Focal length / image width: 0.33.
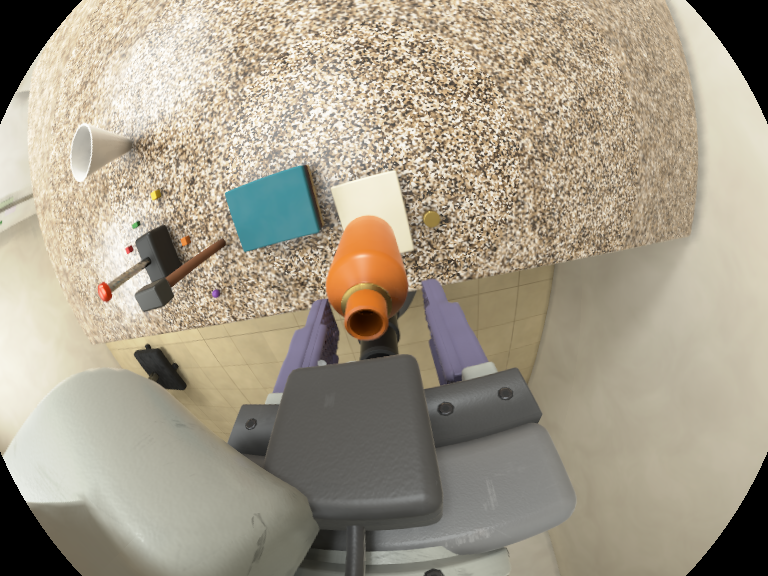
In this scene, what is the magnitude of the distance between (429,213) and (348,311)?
0.293 metres

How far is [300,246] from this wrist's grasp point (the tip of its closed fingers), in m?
0.284

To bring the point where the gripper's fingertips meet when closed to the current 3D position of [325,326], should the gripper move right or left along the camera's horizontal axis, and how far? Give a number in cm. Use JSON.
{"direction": "left", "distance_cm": 2.7}

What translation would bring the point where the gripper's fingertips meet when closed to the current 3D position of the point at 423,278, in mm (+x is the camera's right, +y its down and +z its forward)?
(72, -29, 275)

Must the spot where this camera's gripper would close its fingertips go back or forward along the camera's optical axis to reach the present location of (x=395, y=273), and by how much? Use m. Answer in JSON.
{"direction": "back", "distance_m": 0.024}

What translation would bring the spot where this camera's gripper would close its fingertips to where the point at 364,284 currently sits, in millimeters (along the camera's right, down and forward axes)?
(-6, -14, -36)

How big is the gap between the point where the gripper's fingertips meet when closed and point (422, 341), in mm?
1607

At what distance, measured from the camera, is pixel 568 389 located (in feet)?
4.519

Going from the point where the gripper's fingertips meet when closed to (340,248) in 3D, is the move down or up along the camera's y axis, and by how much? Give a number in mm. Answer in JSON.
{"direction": "up", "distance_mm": 38}

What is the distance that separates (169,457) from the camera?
1.6 cm

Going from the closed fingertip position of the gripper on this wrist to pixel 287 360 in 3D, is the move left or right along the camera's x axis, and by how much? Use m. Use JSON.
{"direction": "left", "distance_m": 0.040}

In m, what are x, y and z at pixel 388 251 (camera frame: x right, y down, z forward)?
(0.003, -0.021, 0.141)

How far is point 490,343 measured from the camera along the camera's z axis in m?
1.753

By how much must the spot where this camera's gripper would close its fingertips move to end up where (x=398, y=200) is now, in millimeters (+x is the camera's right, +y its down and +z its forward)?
(25, -142, 199)

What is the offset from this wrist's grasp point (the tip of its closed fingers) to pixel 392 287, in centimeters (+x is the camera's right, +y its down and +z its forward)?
(0.8, -1.3, -2.5)

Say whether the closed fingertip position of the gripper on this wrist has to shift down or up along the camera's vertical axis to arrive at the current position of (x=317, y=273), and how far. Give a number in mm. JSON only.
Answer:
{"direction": "up", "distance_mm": 38}

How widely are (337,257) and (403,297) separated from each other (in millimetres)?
44

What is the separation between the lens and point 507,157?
33.4 cm

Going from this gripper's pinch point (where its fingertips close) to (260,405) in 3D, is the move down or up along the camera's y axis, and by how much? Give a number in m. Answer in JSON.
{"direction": "down", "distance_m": 0.027}

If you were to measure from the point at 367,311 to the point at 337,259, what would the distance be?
0.043m
